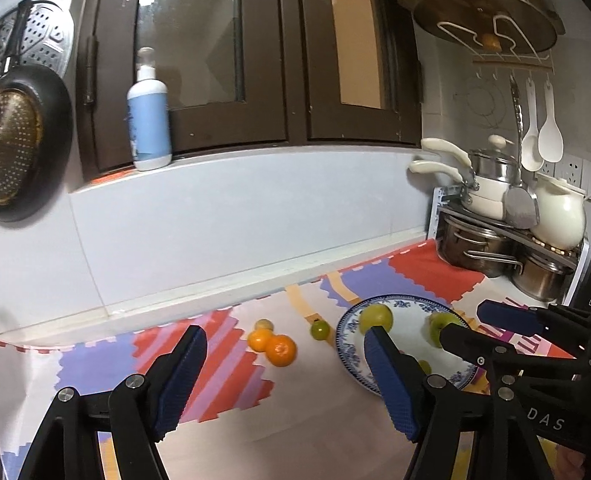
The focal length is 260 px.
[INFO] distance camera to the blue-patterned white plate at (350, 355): 31 cm
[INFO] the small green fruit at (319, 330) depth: 35 cm
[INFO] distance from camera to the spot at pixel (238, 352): 33 cm
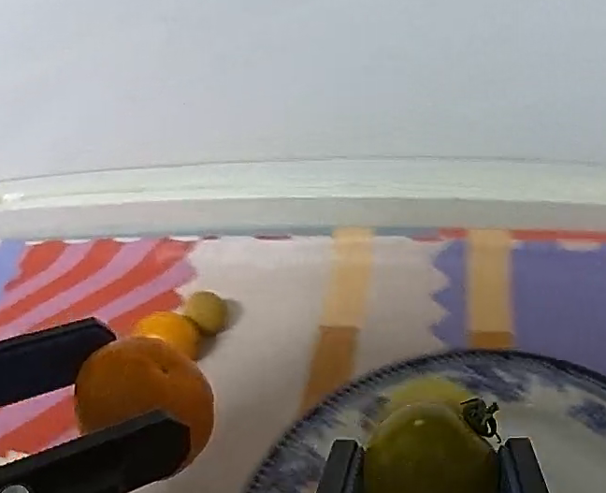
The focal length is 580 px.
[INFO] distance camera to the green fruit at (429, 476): 10 cm
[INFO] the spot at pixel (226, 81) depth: 35 cm
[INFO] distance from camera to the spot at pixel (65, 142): 41 cm
